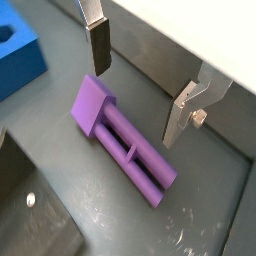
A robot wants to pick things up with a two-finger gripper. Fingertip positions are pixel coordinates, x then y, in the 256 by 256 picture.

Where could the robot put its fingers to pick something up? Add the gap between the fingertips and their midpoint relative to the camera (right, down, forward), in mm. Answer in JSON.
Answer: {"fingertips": [[111, 173], [124, 106]], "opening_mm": 84, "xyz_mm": [-9, 9, 220]}

